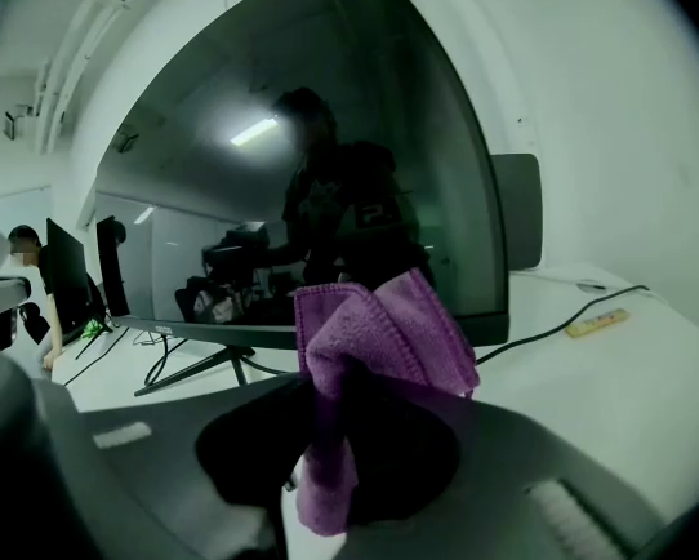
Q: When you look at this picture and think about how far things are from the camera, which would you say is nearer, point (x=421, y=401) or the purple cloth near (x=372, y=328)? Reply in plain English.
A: Comparing how far point (x=421, y=401) and the purple cloth near (x=372, y=328) are from the camera, the nearer is point (x=421, y=401).
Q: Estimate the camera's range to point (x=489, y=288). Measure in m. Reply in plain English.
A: Point (x=489, y=288) sits 0.09m from the camera.
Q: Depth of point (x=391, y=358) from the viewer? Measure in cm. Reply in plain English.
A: In camera coordinates, point (x=391, y=358) has a depth of 9cm.
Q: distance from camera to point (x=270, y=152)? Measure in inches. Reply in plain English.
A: From where the picture was taken, point (x=270, y=152) is about 4in away.
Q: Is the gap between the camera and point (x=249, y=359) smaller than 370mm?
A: Yes.
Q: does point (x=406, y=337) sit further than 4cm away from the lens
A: Yes.
